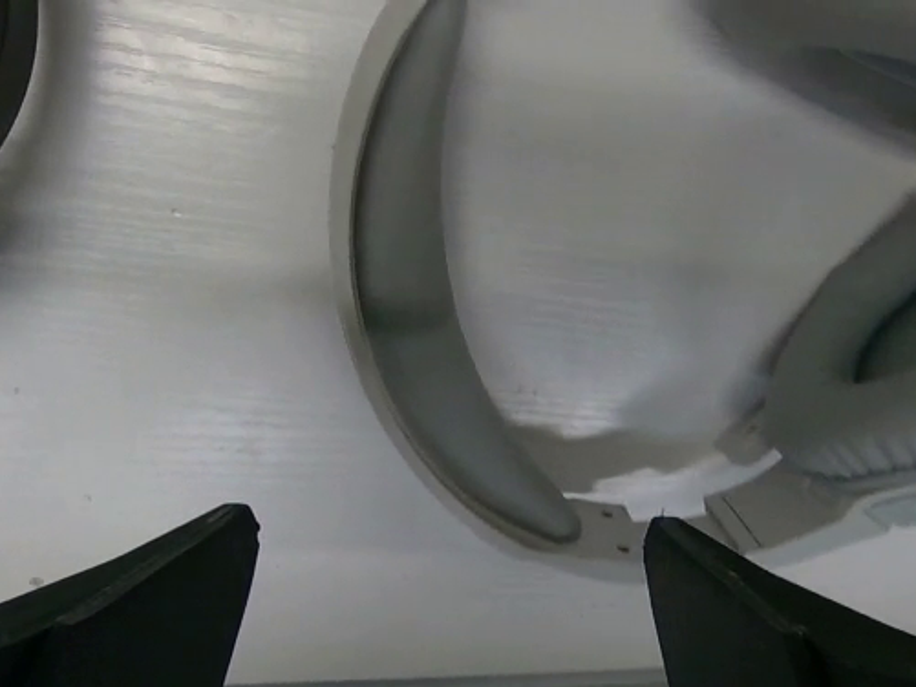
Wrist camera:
Would the left arm have the shorter reach to the ear cup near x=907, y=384, if arms stood at the photo's left and right edges?
Answer:
no
Should someone push the ear cup rightward, as the camera sees it, to bring it within the gripper's reach?
Answer:
no
